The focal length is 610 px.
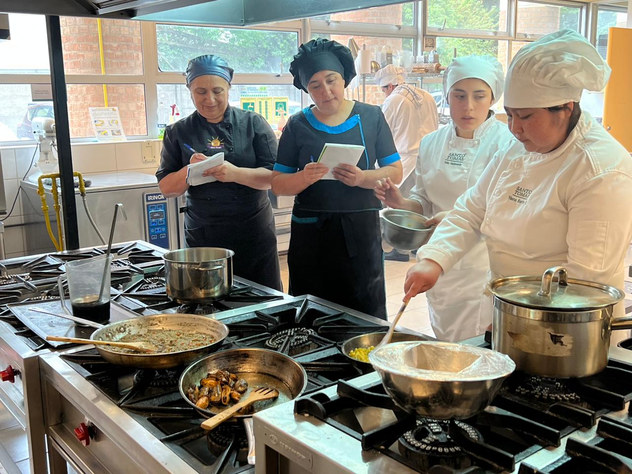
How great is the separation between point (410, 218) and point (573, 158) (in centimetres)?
96

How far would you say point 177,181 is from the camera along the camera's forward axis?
2.55m

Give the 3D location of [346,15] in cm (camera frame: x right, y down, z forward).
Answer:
(32, -229, 629)

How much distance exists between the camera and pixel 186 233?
2.69 metres

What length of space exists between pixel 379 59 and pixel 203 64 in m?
3.83

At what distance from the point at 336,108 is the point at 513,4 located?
6361 millimetres

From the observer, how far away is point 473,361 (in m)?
0.94

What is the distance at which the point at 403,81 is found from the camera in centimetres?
548

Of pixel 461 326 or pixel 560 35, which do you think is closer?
pixel 560 35

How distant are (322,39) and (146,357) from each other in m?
1.65

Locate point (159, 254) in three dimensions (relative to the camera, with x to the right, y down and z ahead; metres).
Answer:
(-0.64, 0.07, 2.50)

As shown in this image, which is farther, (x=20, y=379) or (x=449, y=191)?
(x=449, y=191)

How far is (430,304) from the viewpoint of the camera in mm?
2541

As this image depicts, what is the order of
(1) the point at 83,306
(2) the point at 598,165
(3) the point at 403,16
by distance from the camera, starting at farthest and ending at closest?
(3) the point at 403,16
(1) the point at 83,306
(2) the point at 598,165

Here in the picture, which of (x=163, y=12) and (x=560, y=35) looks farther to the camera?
(x=163, y=12)

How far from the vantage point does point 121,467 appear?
119cm

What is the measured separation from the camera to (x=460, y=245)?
5.40 ft

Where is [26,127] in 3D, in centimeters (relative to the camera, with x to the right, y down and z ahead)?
(-215, -82, 452)

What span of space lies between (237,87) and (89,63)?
137cm

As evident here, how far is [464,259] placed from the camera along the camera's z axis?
7.83ft

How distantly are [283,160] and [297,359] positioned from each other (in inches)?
50.2

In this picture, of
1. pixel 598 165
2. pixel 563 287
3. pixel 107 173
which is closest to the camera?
pixel 563 287

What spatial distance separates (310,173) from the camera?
2.36 m
